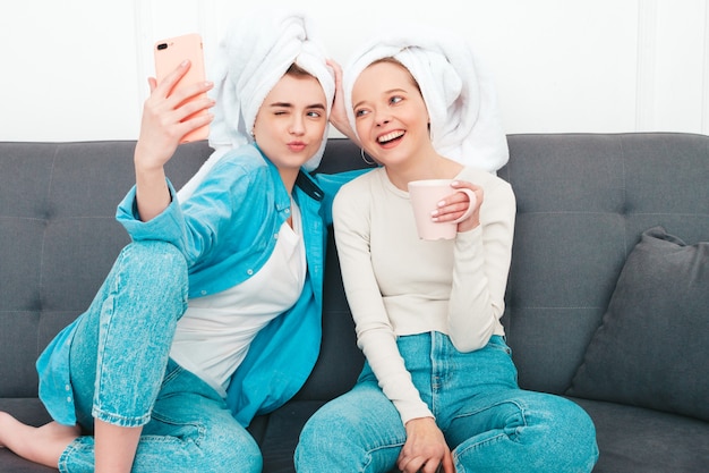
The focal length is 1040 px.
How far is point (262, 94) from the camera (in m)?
1.855
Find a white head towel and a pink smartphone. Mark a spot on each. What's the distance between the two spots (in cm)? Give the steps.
White head towel: at (257, 77), depth ≈ 185.3 cm
Pink smartphone: at (193, 75), depth ≈ 163.5 cm
Offset across the image ≈ 8.7 cm
Depth offset = 185.3 - 163.5 = 21.8 cm
Distance = sqrt(offset across the image^2 + depth offset^2) = sqrt(8.7^2 + 21.8^2) = 23.5 cm
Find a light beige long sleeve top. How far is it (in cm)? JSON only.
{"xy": [419, 275], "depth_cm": 186.1}
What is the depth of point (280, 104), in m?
1.865
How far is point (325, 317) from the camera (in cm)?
202.6
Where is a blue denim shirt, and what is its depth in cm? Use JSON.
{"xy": [225, 263], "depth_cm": 182.5}
